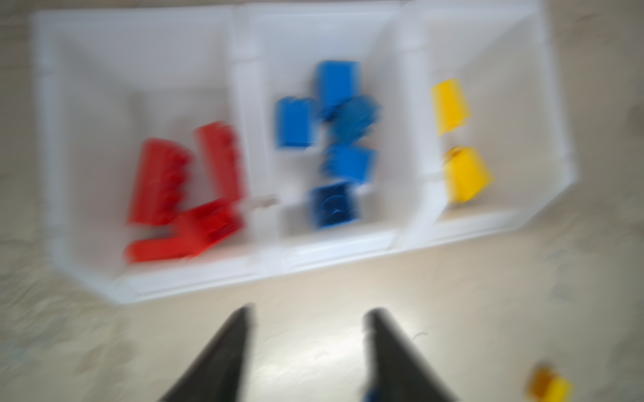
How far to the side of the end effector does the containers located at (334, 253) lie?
2.0 cm to the right
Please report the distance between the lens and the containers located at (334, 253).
18.5 cm
